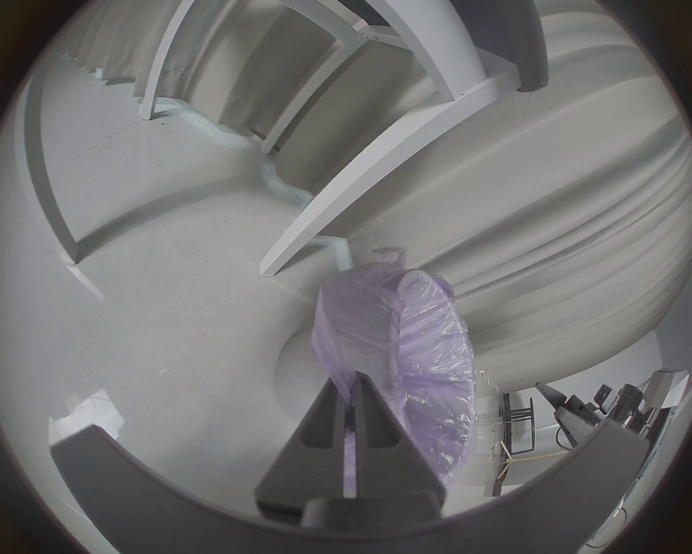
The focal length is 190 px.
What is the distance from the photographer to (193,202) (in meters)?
0.27

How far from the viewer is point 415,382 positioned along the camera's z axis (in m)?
0.25

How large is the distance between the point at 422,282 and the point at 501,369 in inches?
57.13

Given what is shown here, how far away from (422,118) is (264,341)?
34.8cm

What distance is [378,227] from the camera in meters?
0.44

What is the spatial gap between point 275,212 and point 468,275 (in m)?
0.49

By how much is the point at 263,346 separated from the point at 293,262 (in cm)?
18.3

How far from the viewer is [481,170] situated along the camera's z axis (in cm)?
28.2

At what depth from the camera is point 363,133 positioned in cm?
32.8

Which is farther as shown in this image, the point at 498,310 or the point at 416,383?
the point at 498,310

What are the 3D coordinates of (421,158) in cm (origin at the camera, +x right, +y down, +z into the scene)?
(13.5, -21.0, 28.1)

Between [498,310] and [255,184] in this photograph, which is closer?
[255,184]

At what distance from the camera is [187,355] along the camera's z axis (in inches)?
7.73

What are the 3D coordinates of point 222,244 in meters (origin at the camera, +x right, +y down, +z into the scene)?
(-0.211, -0.058, 0.287)

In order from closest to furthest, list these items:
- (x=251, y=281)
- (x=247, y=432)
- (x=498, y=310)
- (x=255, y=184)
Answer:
(x=247, y=432), (x=251, y=281), (x=255, y=184), (x=498, y=310)

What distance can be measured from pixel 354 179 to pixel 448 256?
37.7 centimetres

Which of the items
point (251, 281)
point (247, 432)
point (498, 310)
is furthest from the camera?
point (498, 310)

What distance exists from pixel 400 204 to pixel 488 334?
0.71 metres

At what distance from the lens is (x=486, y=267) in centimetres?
38.2

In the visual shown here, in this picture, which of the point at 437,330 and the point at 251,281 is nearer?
the point at 437,330

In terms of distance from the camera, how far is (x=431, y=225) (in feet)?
1.19

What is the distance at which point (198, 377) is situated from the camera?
0.638 feet

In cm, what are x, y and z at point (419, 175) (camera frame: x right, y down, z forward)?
(14.9, -20.4, 32.6)
